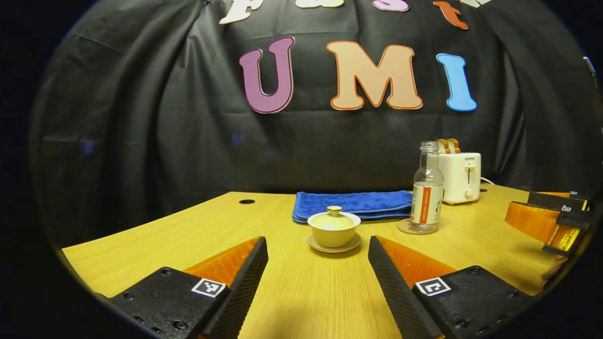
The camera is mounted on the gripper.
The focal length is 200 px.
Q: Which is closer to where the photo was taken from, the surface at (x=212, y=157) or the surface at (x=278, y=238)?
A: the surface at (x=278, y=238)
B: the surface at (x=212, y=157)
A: A
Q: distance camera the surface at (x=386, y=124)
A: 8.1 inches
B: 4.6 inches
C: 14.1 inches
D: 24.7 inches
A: D
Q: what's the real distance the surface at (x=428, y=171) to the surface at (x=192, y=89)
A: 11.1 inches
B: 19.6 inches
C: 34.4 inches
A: C
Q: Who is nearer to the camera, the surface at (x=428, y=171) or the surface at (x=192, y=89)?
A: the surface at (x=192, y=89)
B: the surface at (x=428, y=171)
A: B
